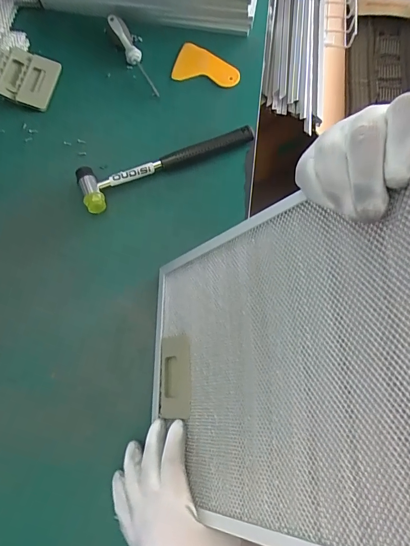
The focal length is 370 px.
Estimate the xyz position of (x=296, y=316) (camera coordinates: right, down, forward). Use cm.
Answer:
(7.0, 3.3, 28.7)

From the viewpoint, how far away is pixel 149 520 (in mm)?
332

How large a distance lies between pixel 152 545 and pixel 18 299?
0.976 feet

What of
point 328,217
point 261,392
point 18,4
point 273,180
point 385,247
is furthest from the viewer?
point 273,180

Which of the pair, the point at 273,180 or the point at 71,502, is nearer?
the point at 71,502

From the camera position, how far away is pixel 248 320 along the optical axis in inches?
13.02

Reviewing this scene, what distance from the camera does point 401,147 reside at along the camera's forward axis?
212 mm

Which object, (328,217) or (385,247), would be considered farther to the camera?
(328,217)

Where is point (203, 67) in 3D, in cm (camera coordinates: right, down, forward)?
(-0.3, -30.2, 54.7)

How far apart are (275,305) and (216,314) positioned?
0.254 feet

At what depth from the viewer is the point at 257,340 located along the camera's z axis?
0.318m

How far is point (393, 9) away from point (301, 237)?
1.134m

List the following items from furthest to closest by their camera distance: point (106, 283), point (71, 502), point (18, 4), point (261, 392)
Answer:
point (18, 4), point (106, 283), point (71, 502), point (261, 392)

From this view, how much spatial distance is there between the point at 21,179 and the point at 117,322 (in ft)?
0.812

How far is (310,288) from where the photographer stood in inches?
11.01

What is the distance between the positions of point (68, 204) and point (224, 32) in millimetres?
362

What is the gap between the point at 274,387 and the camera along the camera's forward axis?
297 mm

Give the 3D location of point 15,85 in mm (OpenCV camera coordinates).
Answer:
(-273, -270, 539)

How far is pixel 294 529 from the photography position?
0.258m

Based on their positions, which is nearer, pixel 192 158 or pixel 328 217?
pixel 328 217

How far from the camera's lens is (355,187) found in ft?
0.738

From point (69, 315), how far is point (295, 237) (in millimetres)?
290

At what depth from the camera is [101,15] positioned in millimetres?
590
